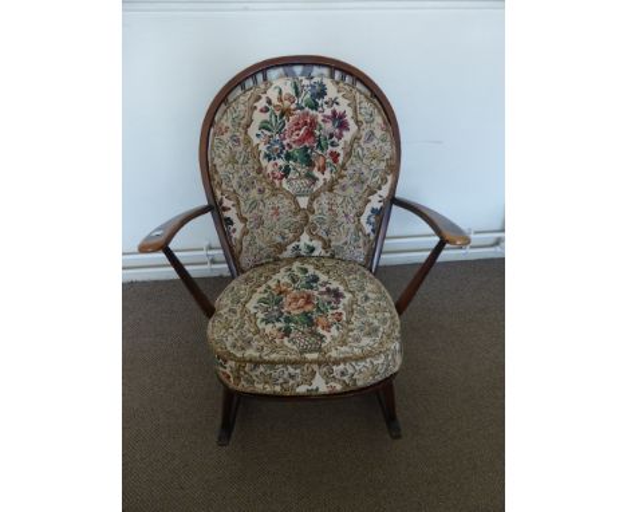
The distance from the camera to the floral upholstered seat cushion located at (304,329) is five feet.
Comparing the floral upholstered back cushion located at (302,170) with pixel (390,361), the nearer to the camera is pixel (390,361).
Of pixel (193,87) and the dark wood chair frame located at (414,208), the one in front from the camera's view is the dark wood chair frame located at (414,208).
The windsor style chair located at (303,235) sits six feet from the camera.
Looking through the camera, pixel (259,334) is about five feet away.
